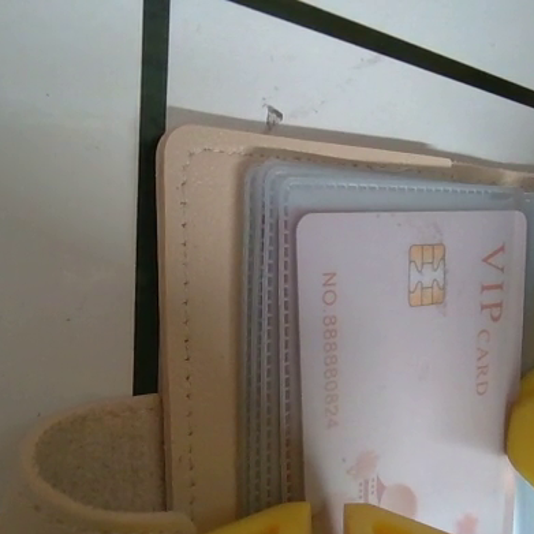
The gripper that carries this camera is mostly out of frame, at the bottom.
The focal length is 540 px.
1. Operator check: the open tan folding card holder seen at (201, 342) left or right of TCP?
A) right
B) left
B
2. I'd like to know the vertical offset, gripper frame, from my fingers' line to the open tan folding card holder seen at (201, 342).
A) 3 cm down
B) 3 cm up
B
